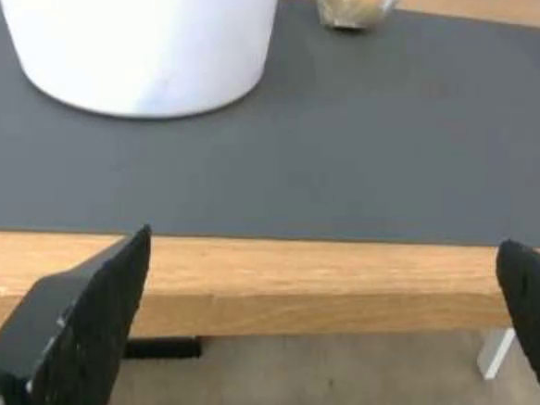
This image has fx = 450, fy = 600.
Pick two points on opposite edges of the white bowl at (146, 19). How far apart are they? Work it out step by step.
Physical size ≈ 17.7 cm
Edges: (5, 19), (273, 19)
Size in pixels = 273 − 5 = 268 px
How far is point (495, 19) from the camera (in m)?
0.625
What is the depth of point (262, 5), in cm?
31.2
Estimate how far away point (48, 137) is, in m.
0.279
